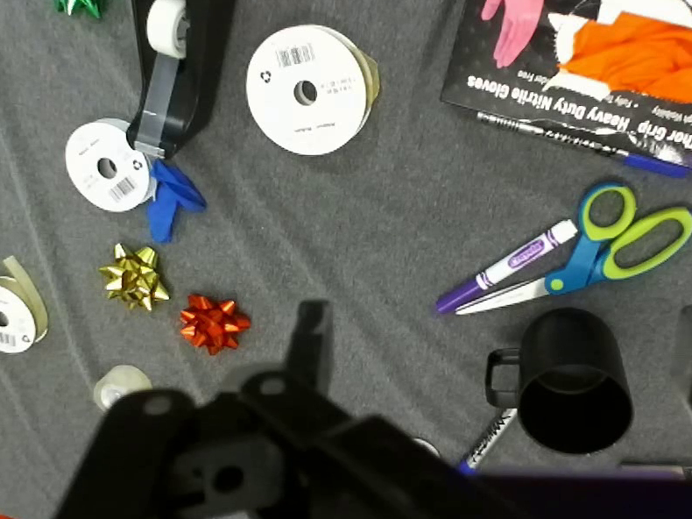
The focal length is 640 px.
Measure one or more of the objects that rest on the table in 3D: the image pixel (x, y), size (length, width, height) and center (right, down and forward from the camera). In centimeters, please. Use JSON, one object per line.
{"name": "clear tape roll", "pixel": [311, 89], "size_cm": [10.4, 10.3, 1.9], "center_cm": [-2.8, -14.3, 54.1]}
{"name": "red gift bow", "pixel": [208, 323], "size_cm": [6.2, 5.1, 2.6], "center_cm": [-13.4, 6.3, 66.7]}

